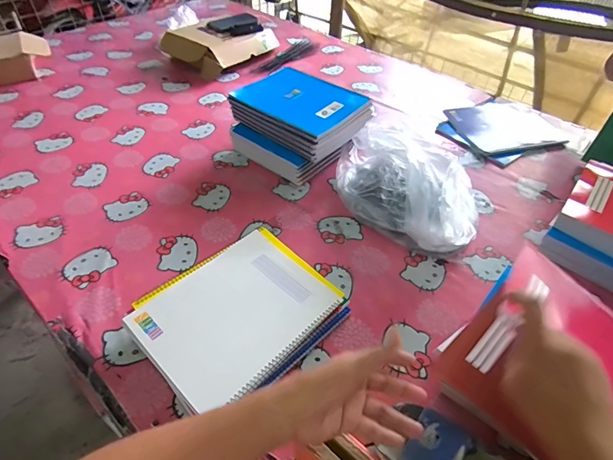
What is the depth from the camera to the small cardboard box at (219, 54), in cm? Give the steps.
Opposite edges: (172, 58), (271, 29)
Real span across the line of sight ≈ 33.3 cm
Span in the image = √((271 − 172)² + (58 − 29)²) = 103 px
Focal length ≈ 380 px
Distance from the camera = focal length × real span ÷ span in the image = 380 × 33.3 ÷ 103 = 122.9 cm
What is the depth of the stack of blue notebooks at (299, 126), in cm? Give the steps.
Opposite edges: (229, 93), (339, 155)
Real span across the line of sight ≈ 28.7 cm
Span in the image = √((339 − 229)² + (155 − 93)²) = 126 px
Distance from the camera = focal length × real span ÷ span in the image = 380 × 28.7 ÷ 126 = 86.6 cm
